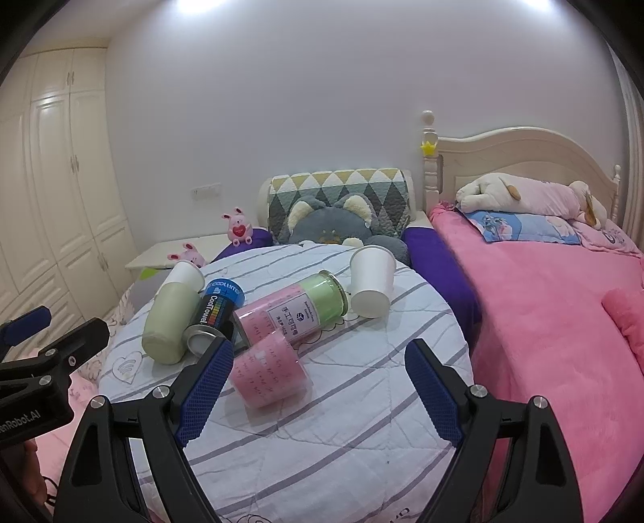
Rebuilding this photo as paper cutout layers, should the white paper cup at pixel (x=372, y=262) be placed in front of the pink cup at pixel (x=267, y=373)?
no
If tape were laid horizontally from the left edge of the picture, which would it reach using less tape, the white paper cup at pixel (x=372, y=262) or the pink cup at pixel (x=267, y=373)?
the pink cup
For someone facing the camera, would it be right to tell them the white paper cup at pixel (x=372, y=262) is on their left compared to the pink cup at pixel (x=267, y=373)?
yes
